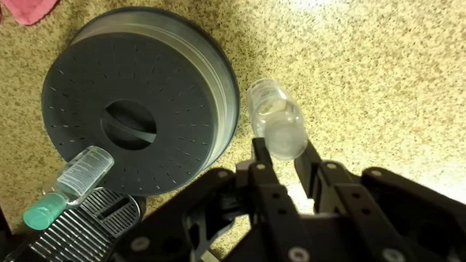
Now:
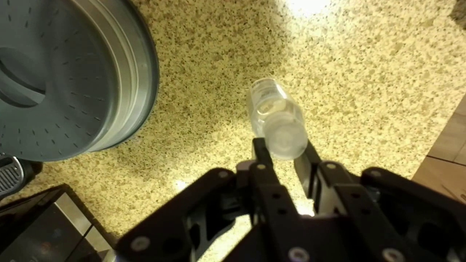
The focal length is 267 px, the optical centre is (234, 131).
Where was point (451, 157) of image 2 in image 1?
out of view
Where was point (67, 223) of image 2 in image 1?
hidden
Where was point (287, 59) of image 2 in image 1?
[360, 43]
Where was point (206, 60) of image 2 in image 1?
[280, 65]
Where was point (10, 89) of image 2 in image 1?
[125, 136]
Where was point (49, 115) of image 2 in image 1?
[161, 151]
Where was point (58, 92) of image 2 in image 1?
[167, 128]
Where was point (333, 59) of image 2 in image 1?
[409, 30]
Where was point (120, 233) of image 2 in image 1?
[224, 247]
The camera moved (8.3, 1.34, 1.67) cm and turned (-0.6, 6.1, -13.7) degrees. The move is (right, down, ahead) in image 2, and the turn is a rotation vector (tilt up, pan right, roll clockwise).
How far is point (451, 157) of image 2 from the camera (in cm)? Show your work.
In image 1: out of view, so can't triangulate
Estimated depth ≈ 122.9 cm
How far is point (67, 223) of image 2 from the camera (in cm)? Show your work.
In image 1: hidden, so can't triangulate
Estimated depth ≈ 40.3 cm
